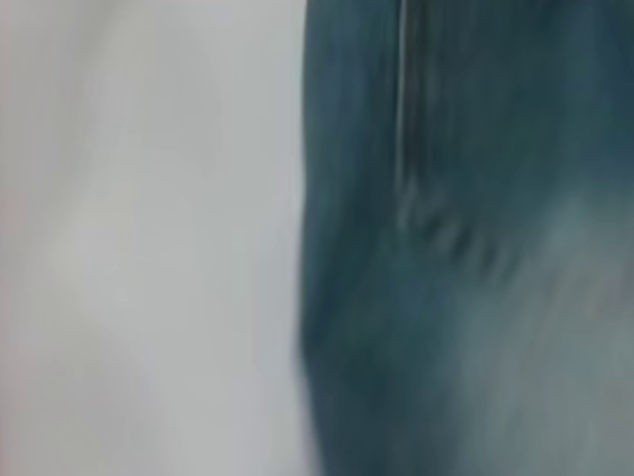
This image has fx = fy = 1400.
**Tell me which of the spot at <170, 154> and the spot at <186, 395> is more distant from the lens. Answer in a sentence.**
Ranking the spot at <170, 154> and the spot at <186, 395> by depth, the farther comes out as the spot at <170, 154>.

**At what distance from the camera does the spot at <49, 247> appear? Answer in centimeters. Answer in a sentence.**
The range from the camera to the spot at <49, 247> is 50.3 centimeters.

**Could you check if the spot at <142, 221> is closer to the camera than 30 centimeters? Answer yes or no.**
No

